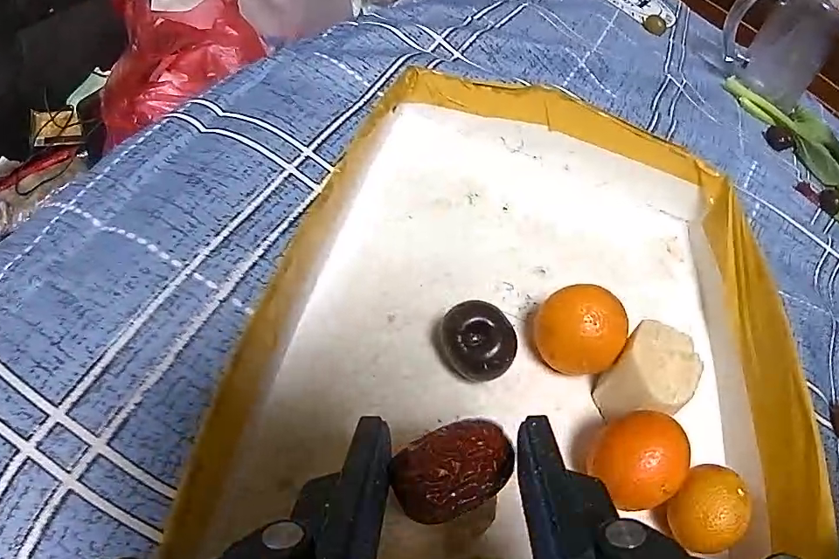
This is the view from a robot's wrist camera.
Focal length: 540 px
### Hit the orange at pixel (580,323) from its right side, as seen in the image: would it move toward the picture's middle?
yes

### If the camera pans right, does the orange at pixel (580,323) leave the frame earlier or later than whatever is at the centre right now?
later

